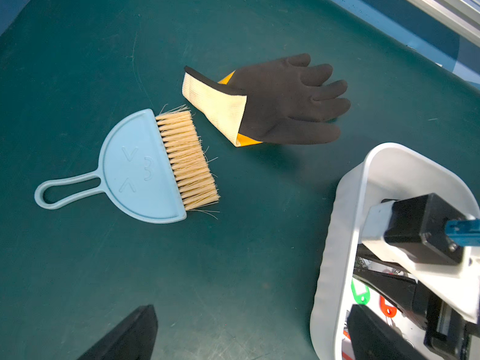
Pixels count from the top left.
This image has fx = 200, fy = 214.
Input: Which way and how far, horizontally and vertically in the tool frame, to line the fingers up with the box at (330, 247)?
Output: right: 8.4 centimeters, down: 6.5 centimeters
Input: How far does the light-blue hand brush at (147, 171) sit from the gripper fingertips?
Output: 17.1 centimeters
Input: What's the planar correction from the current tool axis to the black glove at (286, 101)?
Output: right: 4.1 centimeters, up: 6.3 centimeters
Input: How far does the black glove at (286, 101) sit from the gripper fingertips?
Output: 22.1 centimeters
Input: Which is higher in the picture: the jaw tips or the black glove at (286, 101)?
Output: the black glove at (286, 101)
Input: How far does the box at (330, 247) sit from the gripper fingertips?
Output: 15.1 centimeters
